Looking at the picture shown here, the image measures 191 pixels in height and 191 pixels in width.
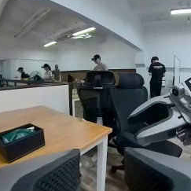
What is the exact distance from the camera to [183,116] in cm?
17.9

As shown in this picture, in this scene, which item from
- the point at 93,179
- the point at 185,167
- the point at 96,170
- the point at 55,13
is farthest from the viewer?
the point at 55,13

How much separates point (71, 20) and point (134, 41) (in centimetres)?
274.8

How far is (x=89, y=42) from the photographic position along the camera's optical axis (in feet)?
18.065

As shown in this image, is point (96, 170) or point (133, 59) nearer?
point (96, 170)

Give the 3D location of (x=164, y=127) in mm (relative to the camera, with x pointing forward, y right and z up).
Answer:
(187, 121, -57)

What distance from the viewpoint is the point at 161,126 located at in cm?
19.2

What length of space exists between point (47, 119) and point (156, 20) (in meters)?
4.721

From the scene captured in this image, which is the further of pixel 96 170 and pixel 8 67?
pixel 8 67

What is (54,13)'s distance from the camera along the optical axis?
3.813 meters

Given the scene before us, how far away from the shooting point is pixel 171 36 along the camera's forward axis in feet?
11.466

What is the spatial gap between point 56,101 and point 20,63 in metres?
5.402

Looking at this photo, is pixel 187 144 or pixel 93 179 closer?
pixel 187 144

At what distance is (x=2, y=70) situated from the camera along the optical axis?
496.3 cm

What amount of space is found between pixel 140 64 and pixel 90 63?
236.1 cm

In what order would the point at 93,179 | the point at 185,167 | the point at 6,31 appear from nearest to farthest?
1. the point at 185,167
2. the point at 93,179
3. the point at 6,31

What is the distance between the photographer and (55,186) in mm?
76

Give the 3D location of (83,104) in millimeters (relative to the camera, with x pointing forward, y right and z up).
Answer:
(1433, -144, -115)

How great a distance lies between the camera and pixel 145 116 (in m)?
0.265

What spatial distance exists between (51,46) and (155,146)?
6672mm

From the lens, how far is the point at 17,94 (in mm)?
1211

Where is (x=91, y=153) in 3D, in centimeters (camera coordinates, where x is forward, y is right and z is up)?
(165.6, -6.3, -85.8)

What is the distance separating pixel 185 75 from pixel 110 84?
146.96 inches
